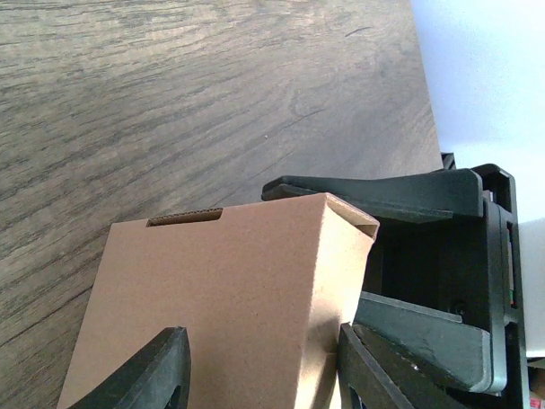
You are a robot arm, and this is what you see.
fingertips to the box at <260, 279> = 1.8 cm
